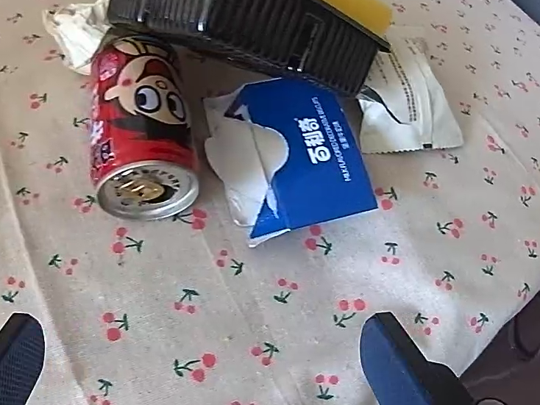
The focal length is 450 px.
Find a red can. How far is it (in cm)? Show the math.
Location: (140, 123)
Opposite edges: (90, 124), (190, 124)
Size in pixels = 190 - 90 = 100 px
Physical size ~ 4.6 cm
Depth = focal length * physical size / size in pixels = 450 * 4.6 / 100 = 20.7 cm
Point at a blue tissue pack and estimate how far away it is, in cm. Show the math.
Location: (296, 157)
Opposite edges: (218, 176), (353, 132)
Size in pixels = sqrt((353 - 218)**2 + (176 - 132)**2) = 142 px
Physical size ~ 7.5 cm
Depth = focal length * physical size / size in pixels = 450 * 7.5 / 142 = 23.8 cm
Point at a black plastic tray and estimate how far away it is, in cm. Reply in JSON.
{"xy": [240, 14], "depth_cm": 15.5}
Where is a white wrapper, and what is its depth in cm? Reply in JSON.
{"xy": [409, 101], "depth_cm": 23.5}
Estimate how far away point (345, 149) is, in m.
0.219
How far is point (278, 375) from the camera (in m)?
0.187
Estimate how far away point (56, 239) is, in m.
0.215
